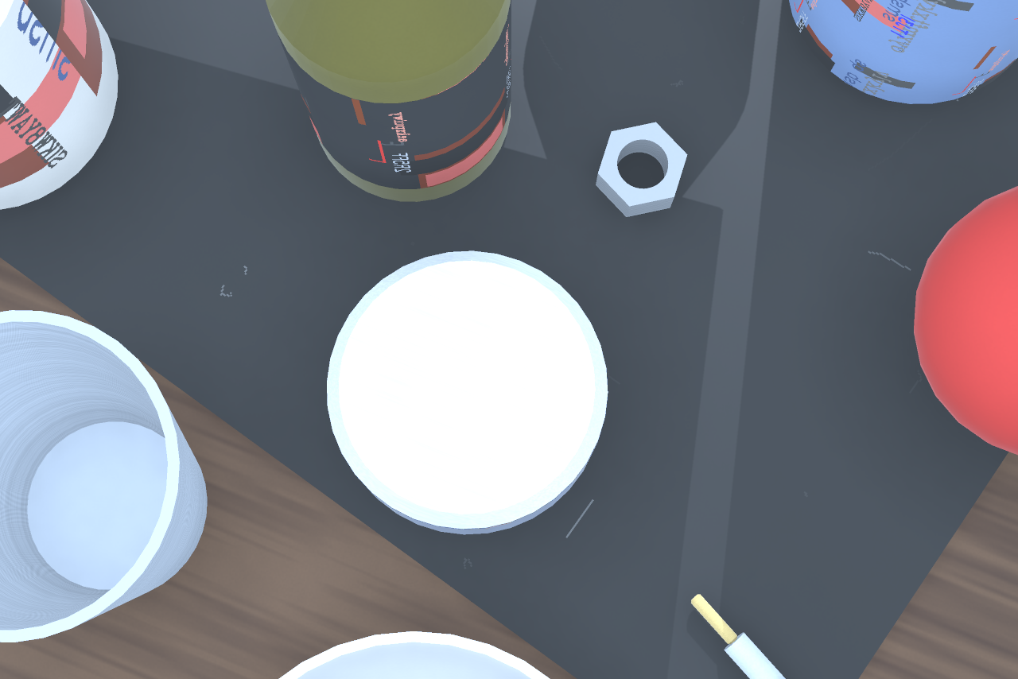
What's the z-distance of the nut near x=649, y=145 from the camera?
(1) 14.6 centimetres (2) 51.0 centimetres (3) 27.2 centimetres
2
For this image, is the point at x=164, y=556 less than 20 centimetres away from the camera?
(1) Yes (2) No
2
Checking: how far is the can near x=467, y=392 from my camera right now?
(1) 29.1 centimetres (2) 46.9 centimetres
2
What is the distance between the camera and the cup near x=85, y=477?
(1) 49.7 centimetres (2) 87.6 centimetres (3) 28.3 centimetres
1
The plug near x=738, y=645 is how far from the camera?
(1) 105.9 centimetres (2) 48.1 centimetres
2
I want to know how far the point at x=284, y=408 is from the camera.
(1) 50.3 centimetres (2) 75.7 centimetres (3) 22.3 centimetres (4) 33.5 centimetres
1
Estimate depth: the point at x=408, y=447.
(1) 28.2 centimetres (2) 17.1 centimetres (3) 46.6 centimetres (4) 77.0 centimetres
3
